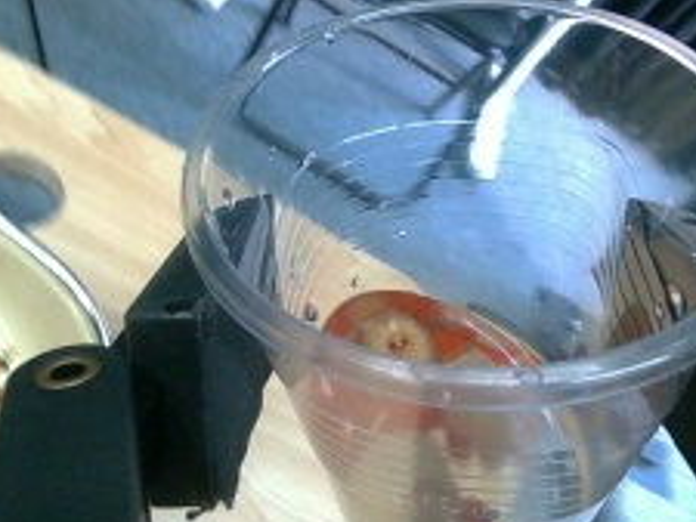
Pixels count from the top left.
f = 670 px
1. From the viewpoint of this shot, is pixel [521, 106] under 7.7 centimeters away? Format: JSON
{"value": false}
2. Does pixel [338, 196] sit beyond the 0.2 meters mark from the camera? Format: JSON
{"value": false}
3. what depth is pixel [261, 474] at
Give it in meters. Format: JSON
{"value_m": 0.333}
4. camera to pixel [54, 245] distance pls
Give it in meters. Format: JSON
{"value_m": 0.350}
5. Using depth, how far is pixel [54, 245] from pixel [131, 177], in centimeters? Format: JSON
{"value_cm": 6.6}
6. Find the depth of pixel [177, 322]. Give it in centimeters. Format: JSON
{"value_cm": 7.2}
